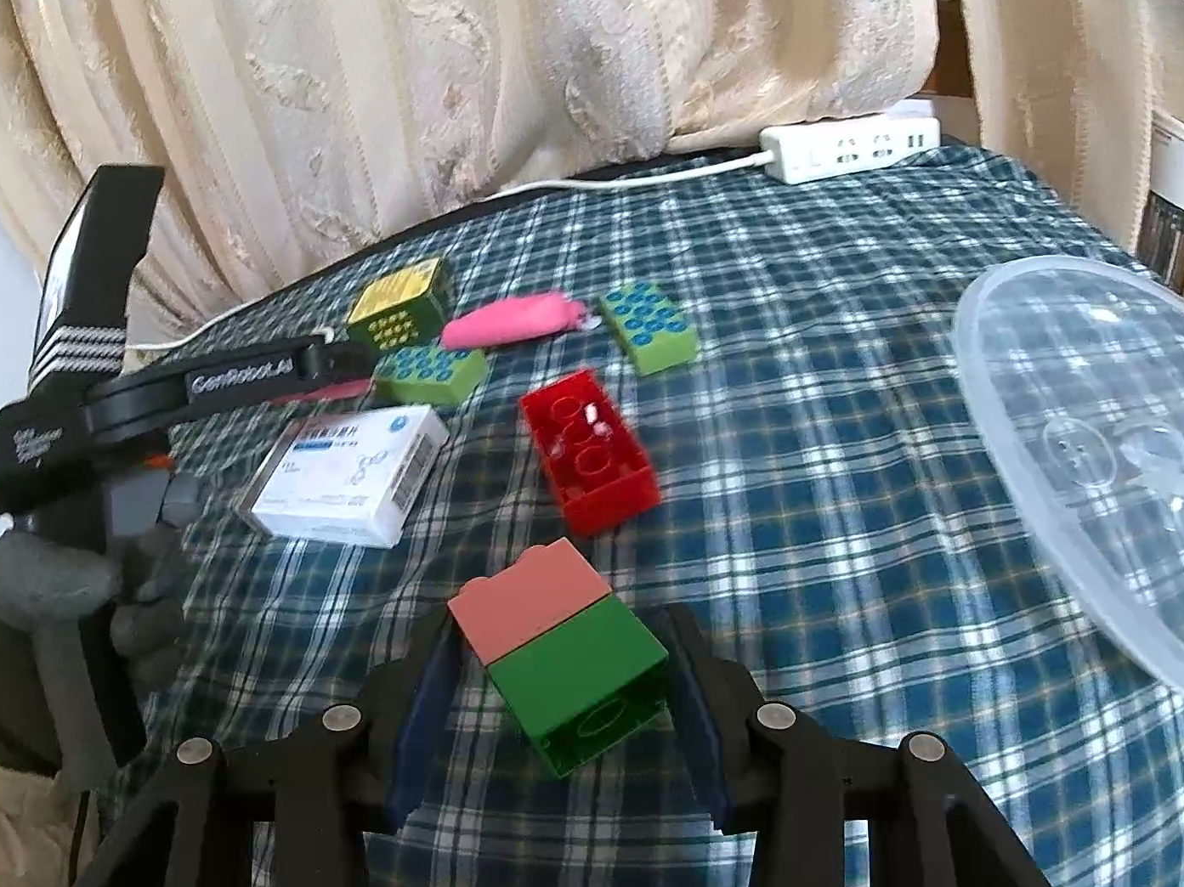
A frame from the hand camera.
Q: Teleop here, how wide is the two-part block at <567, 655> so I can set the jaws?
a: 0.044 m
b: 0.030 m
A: b
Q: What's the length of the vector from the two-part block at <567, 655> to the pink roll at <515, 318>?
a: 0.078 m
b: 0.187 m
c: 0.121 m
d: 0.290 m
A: b
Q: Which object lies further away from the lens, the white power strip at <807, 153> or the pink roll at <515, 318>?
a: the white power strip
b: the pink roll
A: a
